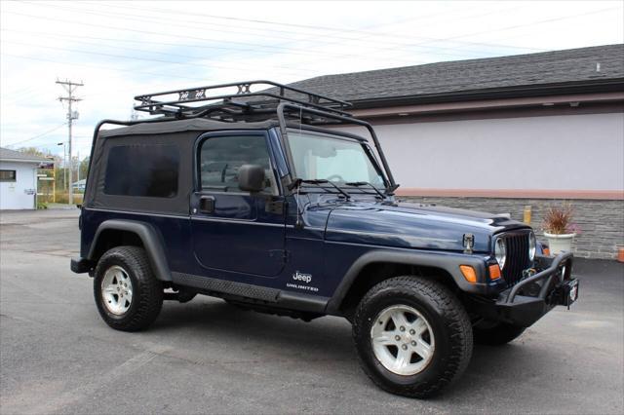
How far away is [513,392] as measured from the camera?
159 inches

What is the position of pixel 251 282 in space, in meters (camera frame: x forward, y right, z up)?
(4.62, -0.52, -0.64)

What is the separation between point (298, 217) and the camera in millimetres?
4348

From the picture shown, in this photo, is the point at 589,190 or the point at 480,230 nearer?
the point at 480,230

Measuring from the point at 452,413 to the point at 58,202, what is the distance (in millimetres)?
47679

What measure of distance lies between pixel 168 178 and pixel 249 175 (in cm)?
133

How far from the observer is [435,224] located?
153 inches

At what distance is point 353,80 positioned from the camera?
1557 centimetres

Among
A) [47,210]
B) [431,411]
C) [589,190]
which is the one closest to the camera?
[431,411]

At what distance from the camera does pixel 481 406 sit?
373 centimetres

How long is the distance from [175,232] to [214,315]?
1.56 m

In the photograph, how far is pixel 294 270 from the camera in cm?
438

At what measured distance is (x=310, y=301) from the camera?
4.27 meters

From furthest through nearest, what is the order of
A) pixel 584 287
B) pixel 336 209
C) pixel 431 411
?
pixel 584 287 > pixel 336 209 > pixel 431 411

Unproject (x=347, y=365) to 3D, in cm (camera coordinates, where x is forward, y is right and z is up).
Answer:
(459, 30, -134)

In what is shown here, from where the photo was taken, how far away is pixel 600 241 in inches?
394

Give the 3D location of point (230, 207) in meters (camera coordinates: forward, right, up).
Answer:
(4.77, -0.71, 0.00)

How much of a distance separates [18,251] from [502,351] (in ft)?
37.0

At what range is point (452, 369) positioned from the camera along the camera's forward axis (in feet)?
12.0

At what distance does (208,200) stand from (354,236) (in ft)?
4.93

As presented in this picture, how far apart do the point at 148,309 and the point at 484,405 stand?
3.18 m

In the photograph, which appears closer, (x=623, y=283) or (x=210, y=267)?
(x=210, y=267)
